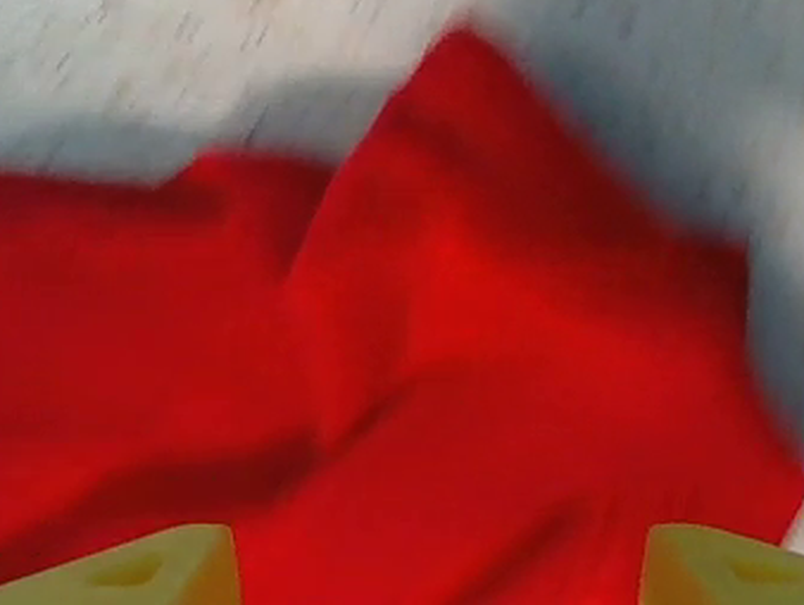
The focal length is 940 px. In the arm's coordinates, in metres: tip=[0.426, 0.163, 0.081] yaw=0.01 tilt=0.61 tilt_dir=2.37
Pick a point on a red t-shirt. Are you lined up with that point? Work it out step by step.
Red t-shirt: at (438, 368)
Where the gripper would land if lowered vertically: (605, 429)
Gap right in the picture: about -0.028 m
Gap up in the picture: about 0.007 m
Picture right, in the arm's axes = (cos(yaw), sin(yaw)) = (cos(0.01), sin(0.01)) = (1.000, 0.010)
Picture up, in the arm's axes = (-sin(yaw), cos(yaw)) = (-0.010, 1.000)
Move = gap right * picture right + gap up * picture up = -0.028 * (1.000, 0.010) + 0.007 * (-0.010, 1.000) = (-0.028, 0.007) m
New position = tip + move = (0.426, 0.163) + (-0.028, 0.007) = (0.398, 0.170) m
Distance to move = sqrt((-0.028)^2 + 0.007^2) = 0.029 m
Lined up (within 0.02 m)? 0.029 >= 0.02, so no
